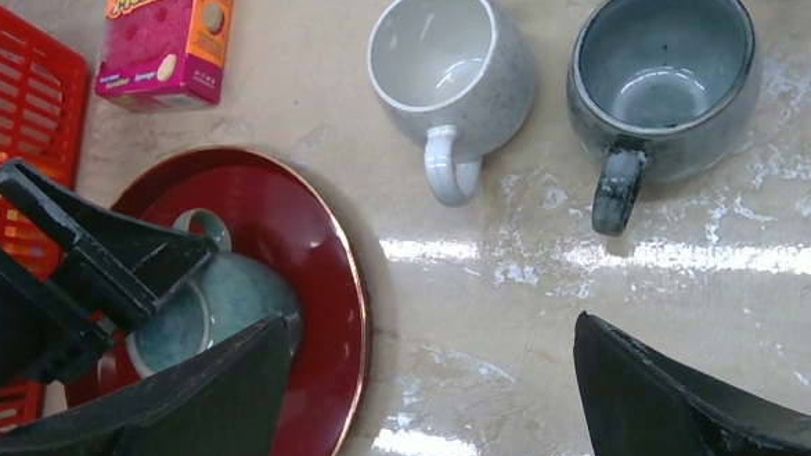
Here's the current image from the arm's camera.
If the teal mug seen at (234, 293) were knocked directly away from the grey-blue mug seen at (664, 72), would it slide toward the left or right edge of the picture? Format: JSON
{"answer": "left"}
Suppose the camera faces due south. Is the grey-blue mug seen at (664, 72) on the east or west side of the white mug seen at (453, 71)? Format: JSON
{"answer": "west"}
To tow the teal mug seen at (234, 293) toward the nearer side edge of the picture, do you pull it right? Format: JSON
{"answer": "no"}
